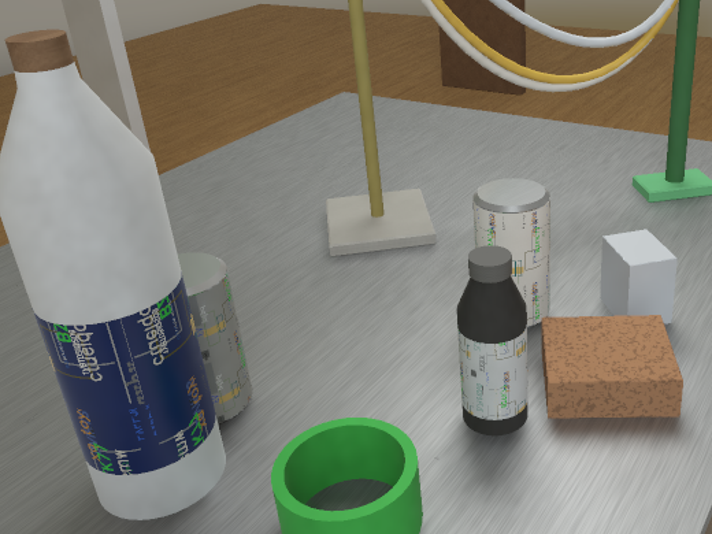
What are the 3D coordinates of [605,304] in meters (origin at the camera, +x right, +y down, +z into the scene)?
(0.230, 0.035, 0.716)

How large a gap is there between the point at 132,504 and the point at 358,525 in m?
0.169

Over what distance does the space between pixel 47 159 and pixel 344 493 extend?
284 mm

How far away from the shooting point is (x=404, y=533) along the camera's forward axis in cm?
49.5

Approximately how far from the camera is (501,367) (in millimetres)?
554

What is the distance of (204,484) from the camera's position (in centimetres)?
56.8

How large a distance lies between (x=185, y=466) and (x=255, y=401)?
11.3 cm

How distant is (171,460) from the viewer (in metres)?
0.543

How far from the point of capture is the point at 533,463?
1.818ft

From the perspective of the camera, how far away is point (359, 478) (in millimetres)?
565

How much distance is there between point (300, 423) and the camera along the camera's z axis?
62.6 centimetres

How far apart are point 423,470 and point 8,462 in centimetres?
30.9

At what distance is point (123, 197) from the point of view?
0.463m

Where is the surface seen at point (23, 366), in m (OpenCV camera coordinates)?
(-0.288, 0.086, 0.743)

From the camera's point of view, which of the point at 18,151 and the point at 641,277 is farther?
the point at 641,277
